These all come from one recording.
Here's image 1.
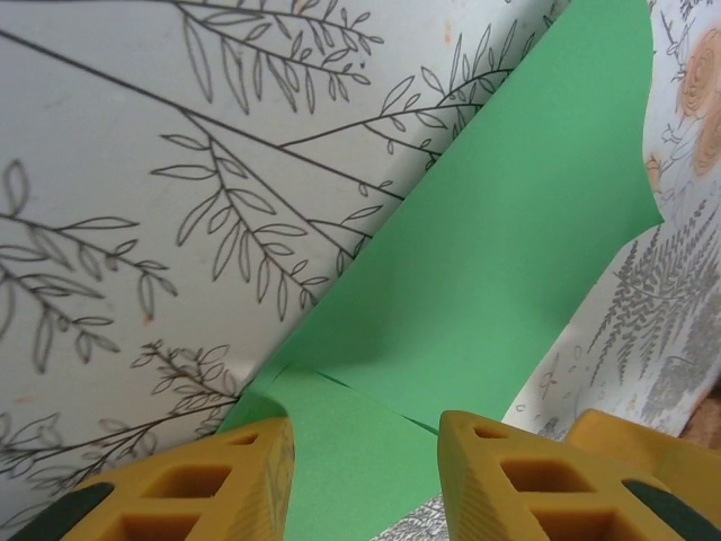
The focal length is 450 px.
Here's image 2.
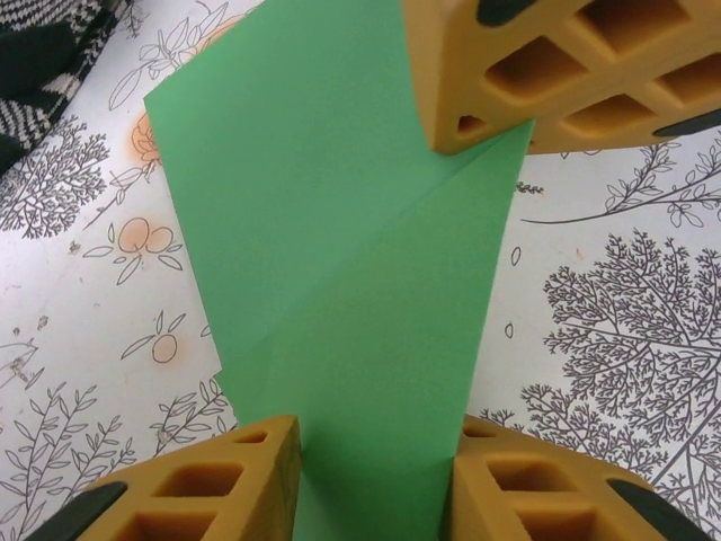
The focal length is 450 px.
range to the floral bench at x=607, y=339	0.114 metres
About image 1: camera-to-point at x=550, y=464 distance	0.070 metres
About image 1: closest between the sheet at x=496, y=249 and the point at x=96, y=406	the point at x=96, y=406
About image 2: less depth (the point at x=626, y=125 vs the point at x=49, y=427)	the point at x=626, y=125
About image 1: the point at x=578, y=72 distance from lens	0.103 metres
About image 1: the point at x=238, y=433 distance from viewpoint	0.082 metres
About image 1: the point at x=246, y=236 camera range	0.072 metres
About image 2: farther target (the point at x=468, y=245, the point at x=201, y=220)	the point at x=201, y=220
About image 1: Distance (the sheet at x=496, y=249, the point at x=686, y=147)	0.114 metres
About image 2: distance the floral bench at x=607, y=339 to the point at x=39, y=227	0.185 metres
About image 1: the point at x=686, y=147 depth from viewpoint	0.166 metres
